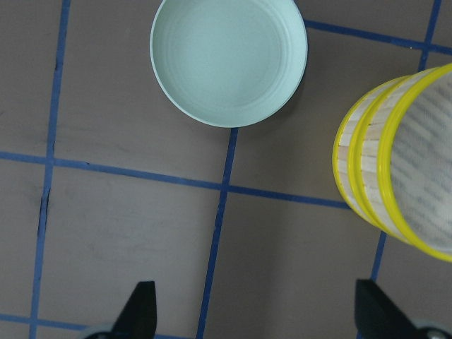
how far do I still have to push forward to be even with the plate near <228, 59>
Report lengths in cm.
29.3

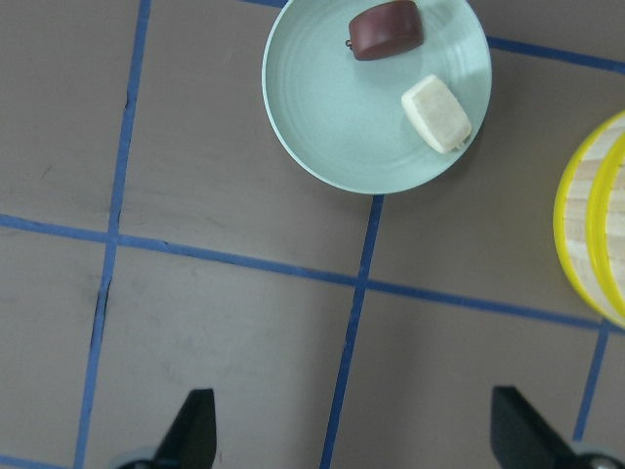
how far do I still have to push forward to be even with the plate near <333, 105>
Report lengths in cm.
27.0

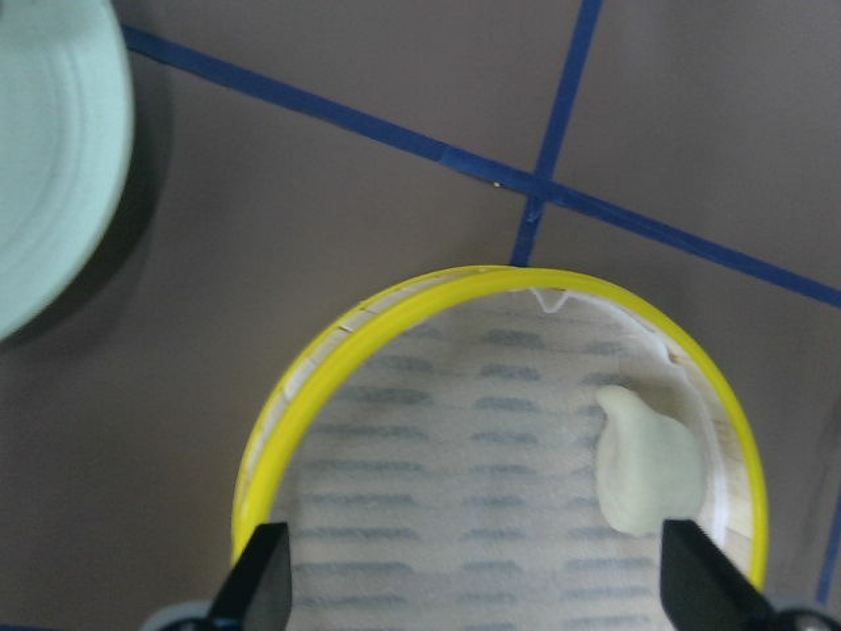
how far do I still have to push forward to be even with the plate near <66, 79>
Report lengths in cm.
7.5

